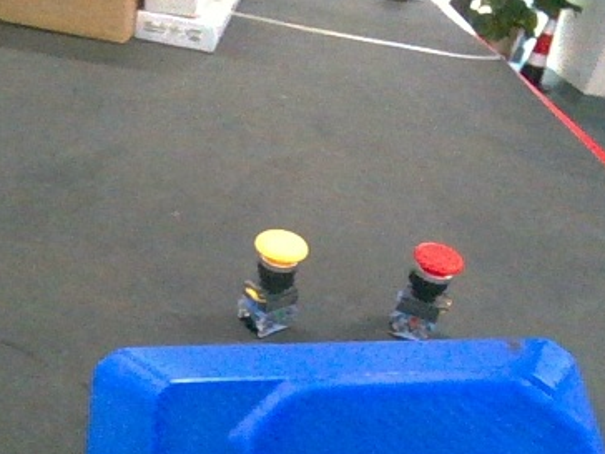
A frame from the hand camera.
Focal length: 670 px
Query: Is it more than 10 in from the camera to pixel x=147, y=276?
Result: Yep
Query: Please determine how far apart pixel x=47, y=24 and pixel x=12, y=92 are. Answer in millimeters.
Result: ~282 mm
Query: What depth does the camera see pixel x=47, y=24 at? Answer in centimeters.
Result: ~109.7 cm
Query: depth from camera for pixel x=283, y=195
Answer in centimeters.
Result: ~76.3 cm
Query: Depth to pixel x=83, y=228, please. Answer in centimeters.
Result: ~61.1 cm
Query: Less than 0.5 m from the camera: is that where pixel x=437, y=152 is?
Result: Nope
